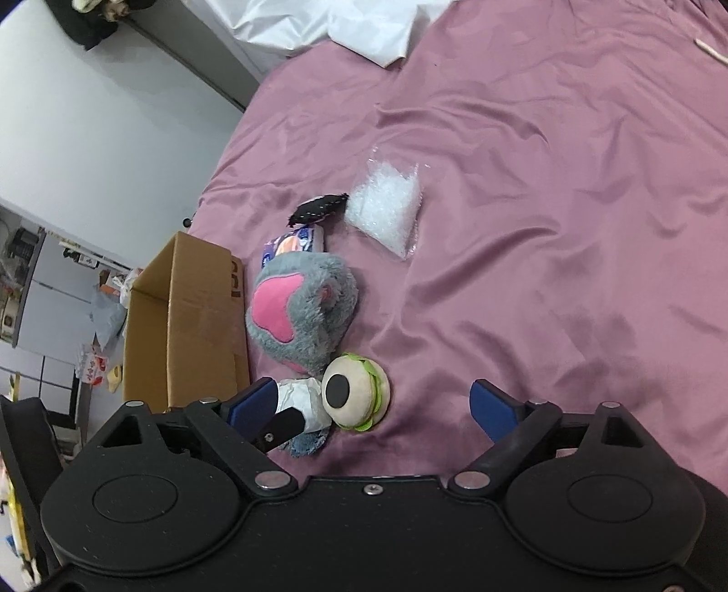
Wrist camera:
Give the 3D distance separating the surface at (432, 356) and the round plush @ (355, 393). [inches] 2.2 inches
Please verify whether the lens is less than 20 inches from the round plush @ (355, 393). yes
Of the surface at (103, 306) and the surface at (468, 232), which one is farther from the camera? the surface at (103, 306)
Which is nearest the camera out of the surface at (512, 548) and the surface at (432, 356)? the surface at (512, 548)
Estimate depth: the surface at (174, 406). [inches] 9.3 inches
What's the depth of the surface at (416, 288) in this frame? [inches] 9.2 inches
Would the surface at (659, 221) be more than 10 inches from the camera in this shot? no
What is the distance between the surface at (468, 232) and the surface at (103, 306), measured point to point? [inches] 88.7 inches
